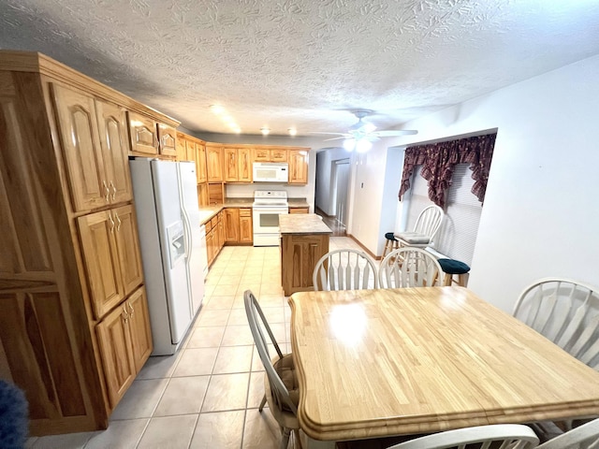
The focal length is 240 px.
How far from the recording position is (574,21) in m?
1.05

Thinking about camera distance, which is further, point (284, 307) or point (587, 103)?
point (284, 307)

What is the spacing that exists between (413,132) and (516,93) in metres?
0.77

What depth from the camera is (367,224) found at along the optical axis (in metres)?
4.67

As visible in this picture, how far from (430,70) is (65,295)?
8.34 ft

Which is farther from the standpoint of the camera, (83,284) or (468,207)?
(468,207)

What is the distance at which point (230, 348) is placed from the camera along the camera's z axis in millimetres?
2121

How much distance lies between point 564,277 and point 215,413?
2424 mm

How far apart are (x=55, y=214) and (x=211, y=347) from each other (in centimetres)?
156

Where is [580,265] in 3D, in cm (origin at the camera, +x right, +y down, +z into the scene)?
(172, 25, 146)

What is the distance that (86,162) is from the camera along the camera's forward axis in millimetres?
1263

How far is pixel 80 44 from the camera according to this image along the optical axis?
52.1 inches

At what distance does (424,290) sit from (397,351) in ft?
2.42

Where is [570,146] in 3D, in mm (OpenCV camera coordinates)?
(1697, -489, 1493)

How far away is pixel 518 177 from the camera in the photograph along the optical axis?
1832mm

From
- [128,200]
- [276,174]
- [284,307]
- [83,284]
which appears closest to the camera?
[83,284]

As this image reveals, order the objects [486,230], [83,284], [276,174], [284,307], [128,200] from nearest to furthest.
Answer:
1. [83,284]
2. [128,200]
3. [486,230]
4. [284,307]
5. [276,174]

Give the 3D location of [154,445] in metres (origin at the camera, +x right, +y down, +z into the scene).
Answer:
(-0.83, 1.27, 1.37)

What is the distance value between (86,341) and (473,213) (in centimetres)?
357

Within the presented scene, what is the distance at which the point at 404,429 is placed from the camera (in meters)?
0.83

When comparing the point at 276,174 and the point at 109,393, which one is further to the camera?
the point at 276,174

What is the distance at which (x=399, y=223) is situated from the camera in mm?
4090

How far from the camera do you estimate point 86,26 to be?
3.75 ft
